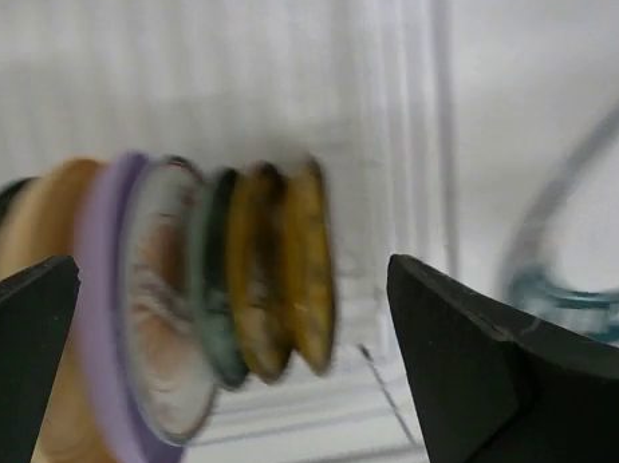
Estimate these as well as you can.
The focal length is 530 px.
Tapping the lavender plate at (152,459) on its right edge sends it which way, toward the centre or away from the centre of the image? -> away from the centre
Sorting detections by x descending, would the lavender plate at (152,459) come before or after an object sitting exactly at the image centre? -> after
